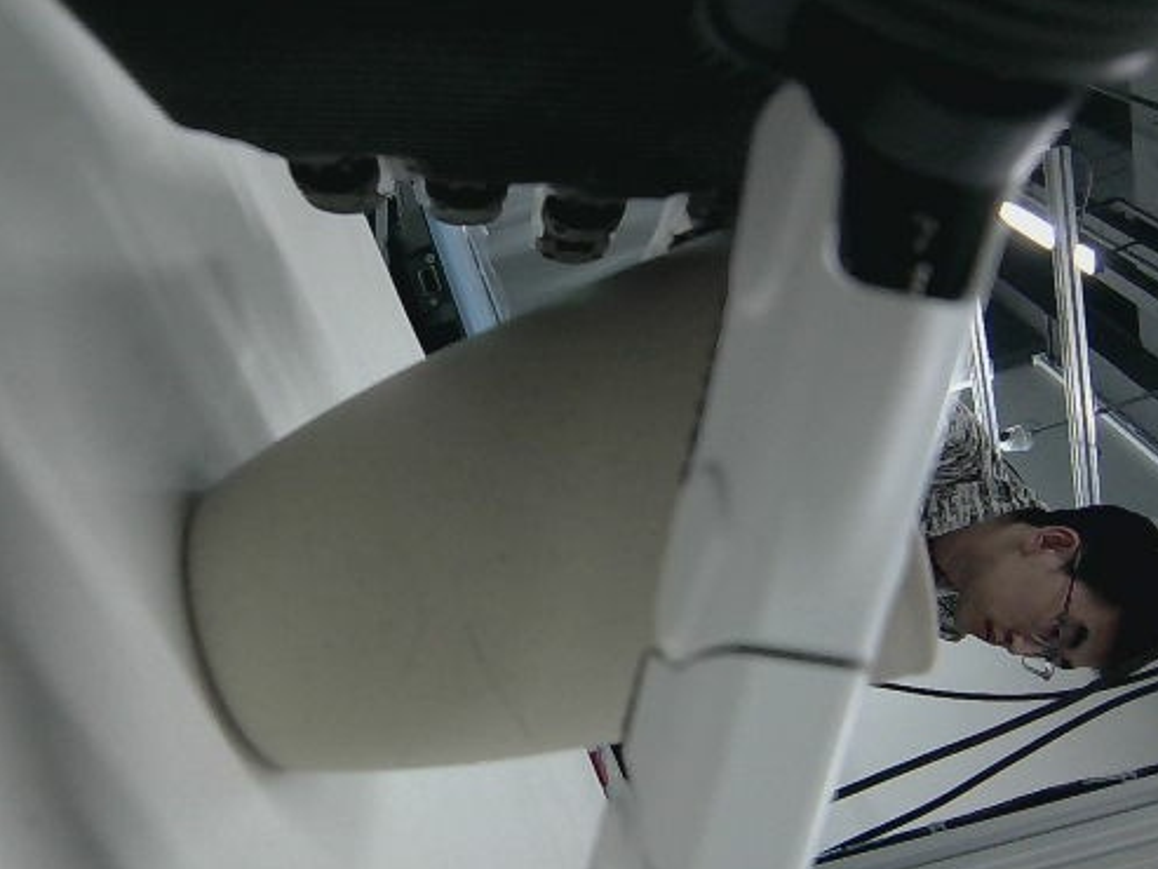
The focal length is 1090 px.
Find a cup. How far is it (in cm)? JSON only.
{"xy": [468, 534], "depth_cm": 15.2}
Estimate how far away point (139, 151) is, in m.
0.218
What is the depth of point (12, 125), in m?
0.168
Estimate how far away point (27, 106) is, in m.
0.175
